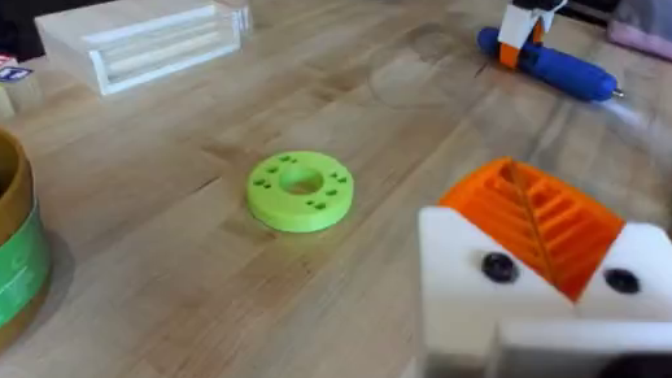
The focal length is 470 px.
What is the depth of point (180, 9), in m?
0.599
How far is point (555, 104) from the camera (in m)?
0.621
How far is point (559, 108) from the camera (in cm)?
61.6
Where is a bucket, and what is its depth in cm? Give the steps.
Pixel: (7, 256)
Endpoints: (17, 139), (17, 337)
Span in pixels = 337 − 139 = 198 px
Actual span ≈ 12.1 cm
Distance = focal length × actual span ÷ span in pixels = 470 × 12.1 ÷ 198 = 28.7 cm
